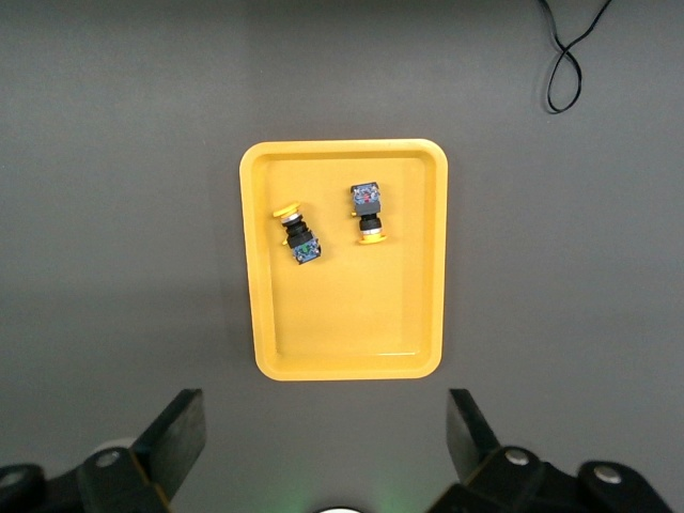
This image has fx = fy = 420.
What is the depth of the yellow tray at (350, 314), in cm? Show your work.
True size ≈ 33.3 cm
Opposite edges: (343, 141), (348, 379)
Size in pixels = √((348 - 343)² + (379 - 141)²) = 238 px
Distance from the camera = focal length × true size / size in pixels = 420 × 33.3 / 238 = 58.8 cm
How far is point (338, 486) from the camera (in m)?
0.675
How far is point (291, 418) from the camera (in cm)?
64.6
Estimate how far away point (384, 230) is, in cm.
57.3
